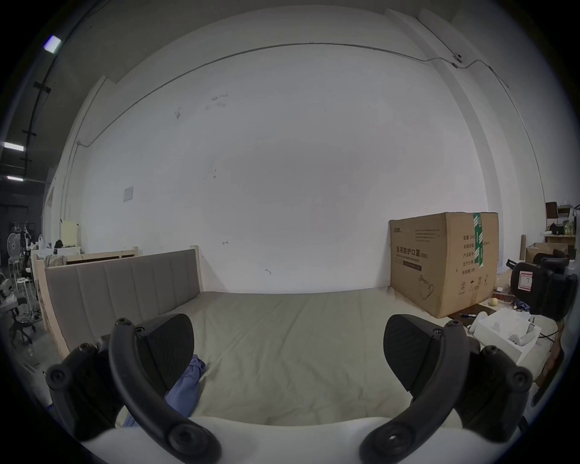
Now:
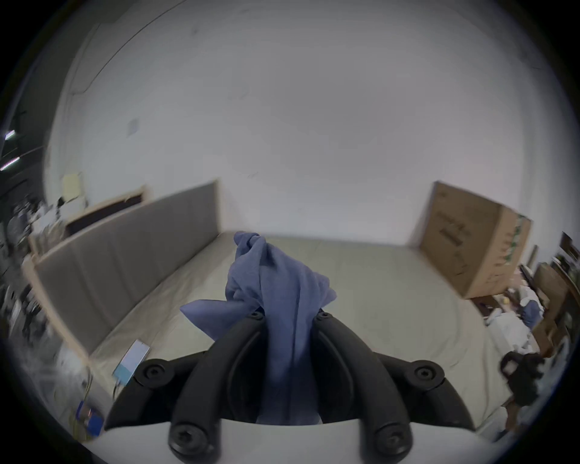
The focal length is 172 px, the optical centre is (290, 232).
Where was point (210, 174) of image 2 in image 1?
[189, 241]
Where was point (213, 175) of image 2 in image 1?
[192, 243]
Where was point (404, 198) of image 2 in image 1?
[362, 244]
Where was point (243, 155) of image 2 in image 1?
[218, 225]
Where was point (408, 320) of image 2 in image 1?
[364, 348]
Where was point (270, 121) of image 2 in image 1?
[237, 195]
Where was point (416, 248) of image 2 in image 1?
[385, 287]
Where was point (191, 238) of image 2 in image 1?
[172, 292]
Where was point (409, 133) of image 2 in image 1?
[355, 184]
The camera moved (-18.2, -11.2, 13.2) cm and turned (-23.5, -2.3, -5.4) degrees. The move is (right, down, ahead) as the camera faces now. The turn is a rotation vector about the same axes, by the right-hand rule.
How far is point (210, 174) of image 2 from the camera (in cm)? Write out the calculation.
In image 1: (189, 241)
Lens distortion: too large to triangulate
Depth ≈ 112.0 cm
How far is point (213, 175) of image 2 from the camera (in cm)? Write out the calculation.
In image 1: (192, 243)
Lens distortion: too large to triangulate
Depth ≈ 111.8 cm
